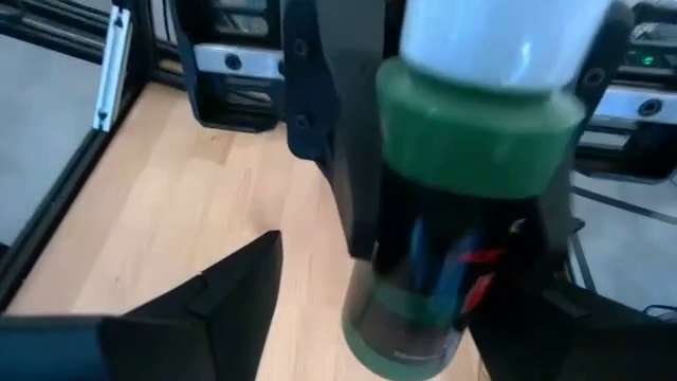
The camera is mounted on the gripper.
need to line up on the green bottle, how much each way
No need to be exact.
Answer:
Right: 1 cm and up: 5 cm
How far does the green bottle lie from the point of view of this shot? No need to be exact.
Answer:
5 cm
